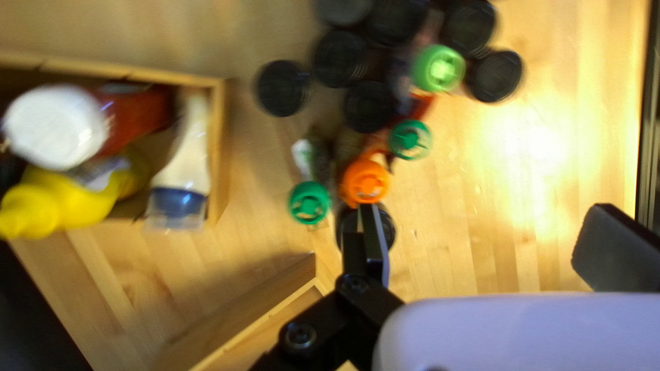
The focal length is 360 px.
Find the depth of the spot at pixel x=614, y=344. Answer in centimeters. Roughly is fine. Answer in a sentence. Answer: The camera is separated from the spot at pixel x=614, y=344 by 7 cm.
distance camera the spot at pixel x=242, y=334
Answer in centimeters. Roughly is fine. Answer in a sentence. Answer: From the viewpoint of this photo, the spot at pixel x=242, y=334 is 40 cm away.
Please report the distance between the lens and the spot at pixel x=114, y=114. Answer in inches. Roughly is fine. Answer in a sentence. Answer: The distance from the camera to the spot at pixel x=114, y=114 is 11 in.
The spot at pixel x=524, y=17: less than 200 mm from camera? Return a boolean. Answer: false
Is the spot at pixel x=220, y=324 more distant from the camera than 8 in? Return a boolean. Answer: true
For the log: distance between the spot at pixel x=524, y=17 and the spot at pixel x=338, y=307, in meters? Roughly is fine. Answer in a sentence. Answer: Measured point to point, the spot at pixel x=524, y=17 and the spot at pixel x=338, y=307 are 0.40 m apart.
